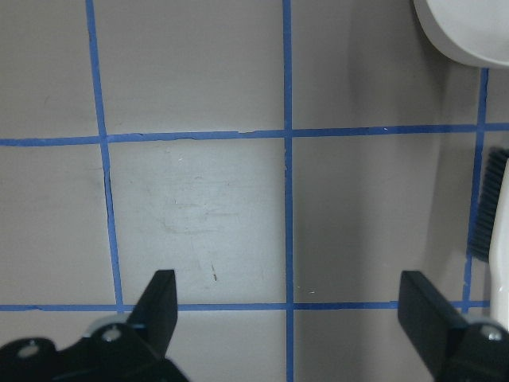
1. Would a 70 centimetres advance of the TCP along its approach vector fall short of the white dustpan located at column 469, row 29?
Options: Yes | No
No
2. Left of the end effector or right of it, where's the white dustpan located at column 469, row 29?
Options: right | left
right
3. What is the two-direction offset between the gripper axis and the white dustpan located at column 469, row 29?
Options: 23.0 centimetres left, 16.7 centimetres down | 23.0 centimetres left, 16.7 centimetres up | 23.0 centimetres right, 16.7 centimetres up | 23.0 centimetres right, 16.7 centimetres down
23.0 centimetres right, 16.7 centimetres up
